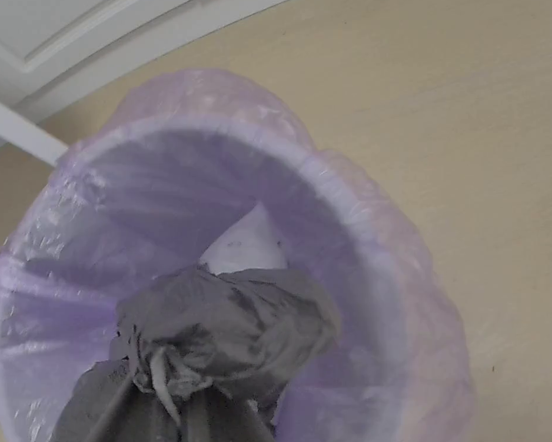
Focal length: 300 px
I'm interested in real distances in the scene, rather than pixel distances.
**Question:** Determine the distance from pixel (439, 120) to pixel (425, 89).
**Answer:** 4.8 cm

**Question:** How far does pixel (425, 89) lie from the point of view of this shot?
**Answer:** 37.9 cm

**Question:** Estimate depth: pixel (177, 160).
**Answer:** 17.1 cm

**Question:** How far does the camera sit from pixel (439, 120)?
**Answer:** 36.7 cm

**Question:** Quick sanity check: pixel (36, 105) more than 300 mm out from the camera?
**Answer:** yes

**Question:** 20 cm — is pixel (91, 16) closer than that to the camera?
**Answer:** no

